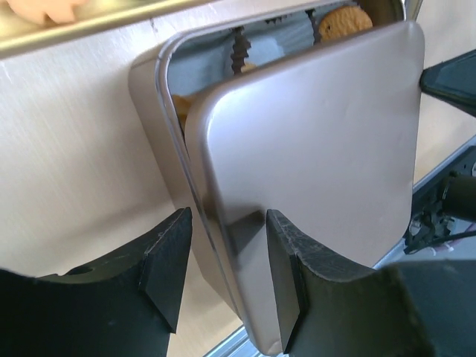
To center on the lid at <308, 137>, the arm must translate right.
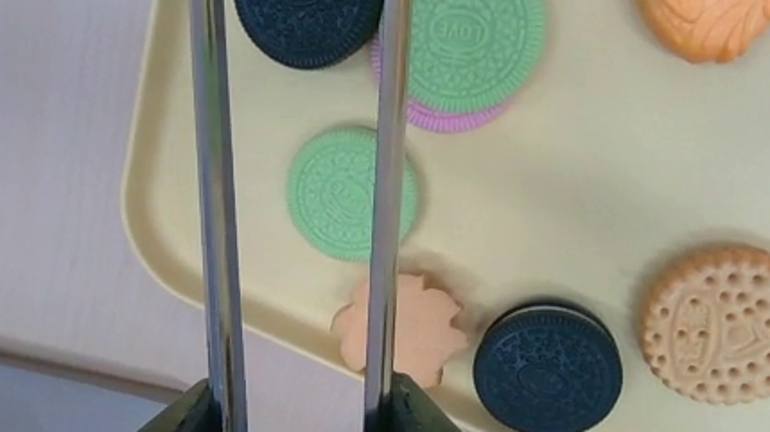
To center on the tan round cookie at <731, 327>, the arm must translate right.
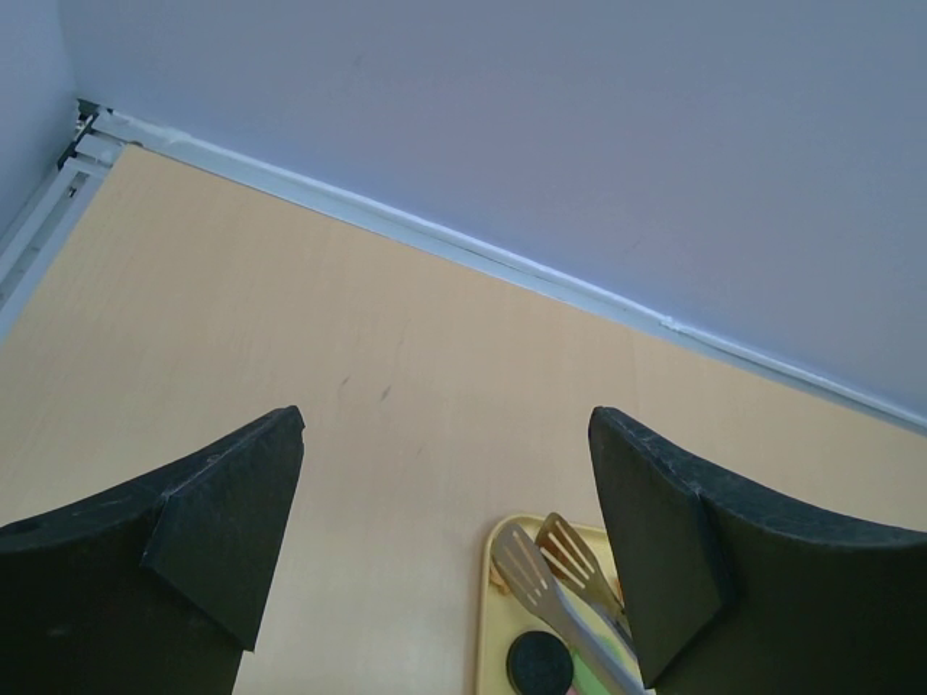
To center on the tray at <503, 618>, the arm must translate right.
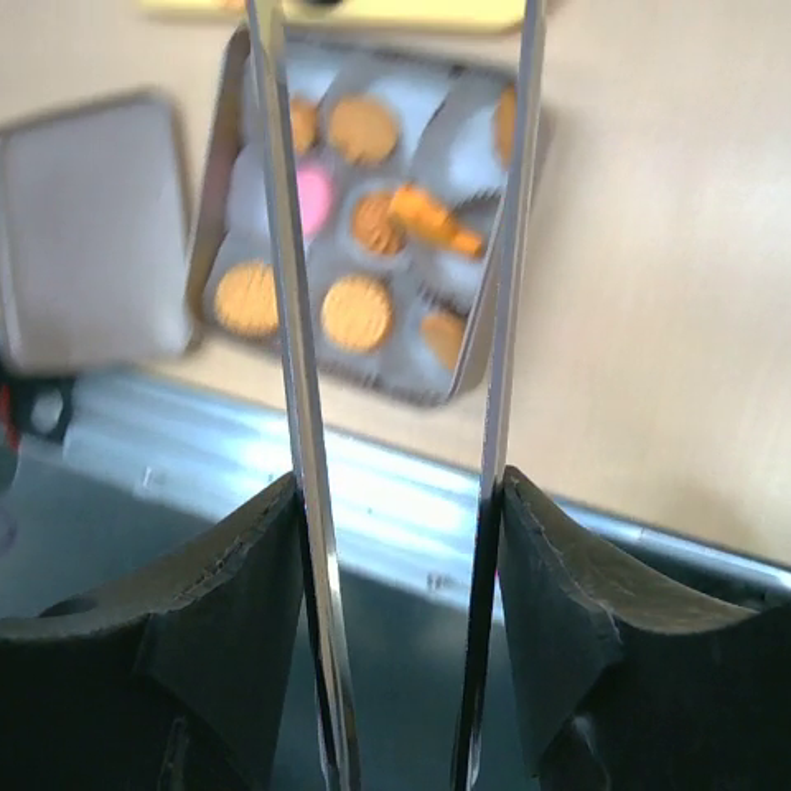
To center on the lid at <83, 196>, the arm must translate left.
